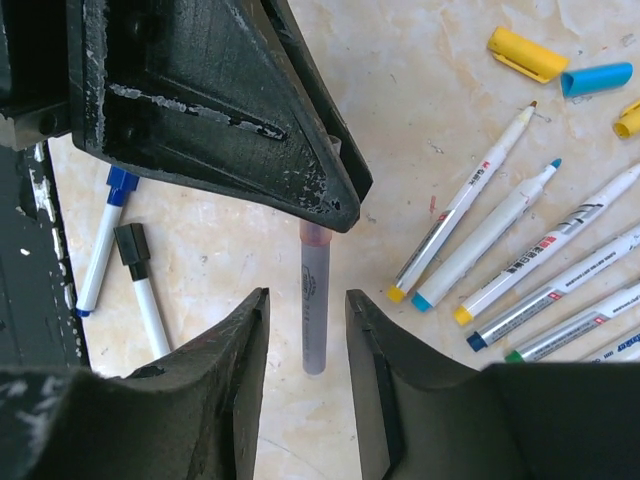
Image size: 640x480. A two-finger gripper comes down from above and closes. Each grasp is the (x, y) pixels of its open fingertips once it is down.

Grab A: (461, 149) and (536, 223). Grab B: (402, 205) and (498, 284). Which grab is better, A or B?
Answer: A

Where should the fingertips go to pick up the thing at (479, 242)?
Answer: [[446, 175], [515, 239]]

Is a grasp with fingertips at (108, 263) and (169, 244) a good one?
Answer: Yes

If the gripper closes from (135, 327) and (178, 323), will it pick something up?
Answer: Yes

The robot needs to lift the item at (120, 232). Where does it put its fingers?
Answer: [[123, 294], [170, 283]]

